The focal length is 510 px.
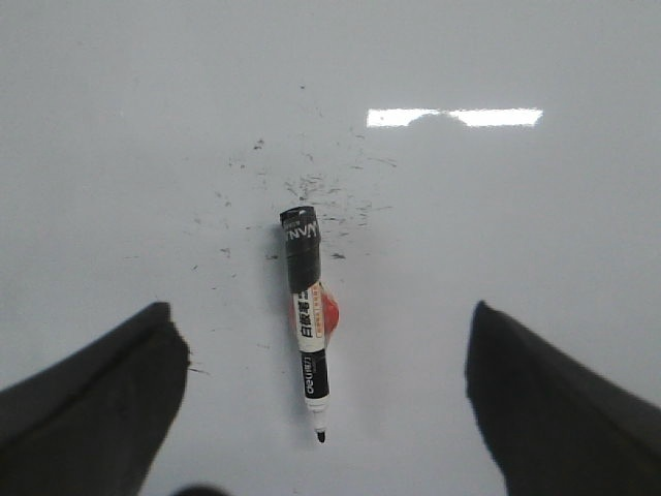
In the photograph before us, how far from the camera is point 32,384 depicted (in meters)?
0.075

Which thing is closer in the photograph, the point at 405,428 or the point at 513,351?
the point at 513,351

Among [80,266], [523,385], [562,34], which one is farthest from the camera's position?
[80,266]

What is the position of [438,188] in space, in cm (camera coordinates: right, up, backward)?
(6.3, 2.2, -29.9)

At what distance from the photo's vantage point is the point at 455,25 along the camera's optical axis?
0.929 feet

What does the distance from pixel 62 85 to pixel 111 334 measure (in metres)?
0.254

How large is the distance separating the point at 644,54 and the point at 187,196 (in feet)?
0.896

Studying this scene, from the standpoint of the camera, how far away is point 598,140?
29.3 cm

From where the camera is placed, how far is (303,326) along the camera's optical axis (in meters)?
0.287

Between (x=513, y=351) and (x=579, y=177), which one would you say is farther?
(x=579, y=177)

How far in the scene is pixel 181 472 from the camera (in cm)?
33.9

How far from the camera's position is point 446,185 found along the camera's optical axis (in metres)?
0.299

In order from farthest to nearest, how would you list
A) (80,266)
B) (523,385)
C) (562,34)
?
(80,266) > (562,34) > (523,385)

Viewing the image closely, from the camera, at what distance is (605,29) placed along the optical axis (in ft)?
0.928

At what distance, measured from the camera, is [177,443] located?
0.334 metres

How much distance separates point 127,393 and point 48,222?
10.40 inches

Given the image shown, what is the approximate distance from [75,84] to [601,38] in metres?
0.299

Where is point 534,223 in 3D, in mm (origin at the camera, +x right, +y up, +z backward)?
(120, 1, -301)

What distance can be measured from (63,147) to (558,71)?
28.9cm

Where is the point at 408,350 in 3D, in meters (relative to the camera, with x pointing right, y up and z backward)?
(0.048, -0.078, -0.315)

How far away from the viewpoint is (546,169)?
29.6 cm

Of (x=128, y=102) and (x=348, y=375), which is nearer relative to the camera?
(x=128, y=102)
